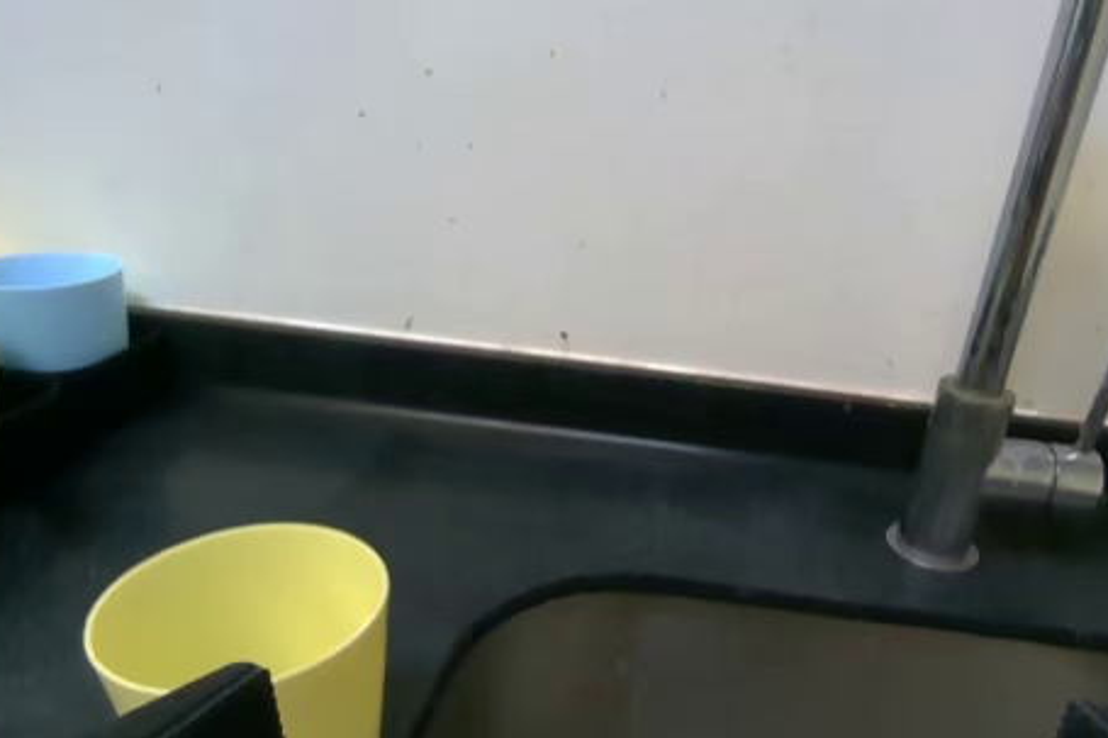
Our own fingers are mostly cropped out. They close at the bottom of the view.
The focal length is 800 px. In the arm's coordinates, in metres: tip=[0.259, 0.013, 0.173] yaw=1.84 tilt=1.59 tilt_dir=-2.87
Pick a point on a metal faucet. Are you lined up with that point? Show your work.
Metal faucet: pixel (1014, 269)
Going straight down, the gripper lands: below the picture
Error right in the picture ≈ 0.165 m
Error up in the picture ≈ 0.311 m
Picture right, in the arm's axes = (cos(yaw), sin(yaw)) = (cos(1.84), sin(1.84)) = (-0.266, 0.964)
Picture up, in the arm's axes = (-sin(yaw), cos(yaw)) = (-0.964, -0.266)
Move = error right · picture right + error up · picture up = 0.165 · (-0.266, 0.964) + 0.311 · (-0.964, -0.266) = (-0.344, 0.076) m
Goal = tip + move = (0.259, 0.013) + (-0.344, 0.076) = (-0.085, 0.089) m
Distance to move = √((-0.344)² + 0.076²) = 0.352 m
Lined up (within 0.02 m)? 0.352 ≥ 0.02, so no
